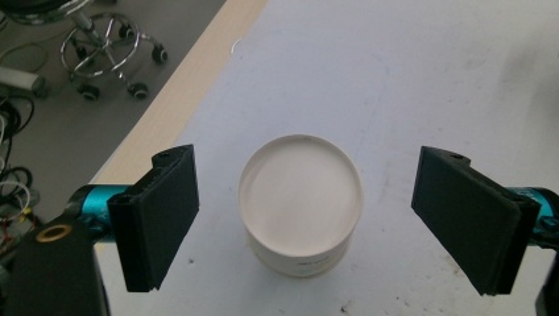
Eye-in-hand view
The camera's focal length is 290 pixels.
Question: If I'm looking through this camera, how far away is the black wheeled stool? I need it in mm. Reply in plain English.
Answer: Somewhere near 1130 mm.

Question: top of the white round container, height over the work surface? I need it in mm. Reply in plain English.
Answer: It reaches 176 mm.

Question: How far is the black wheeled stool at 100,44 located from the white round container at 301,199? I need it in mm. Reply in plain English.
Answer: Around 1321 mm, point to point.

